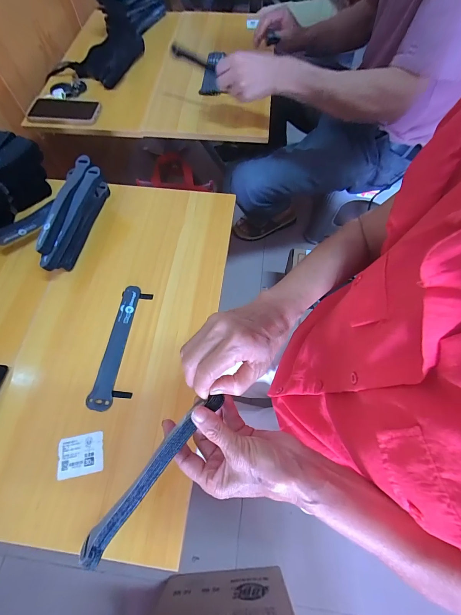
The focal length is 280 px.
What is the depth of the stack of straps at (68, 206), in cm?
48.8
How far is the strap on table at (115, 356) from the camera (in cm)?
43.3
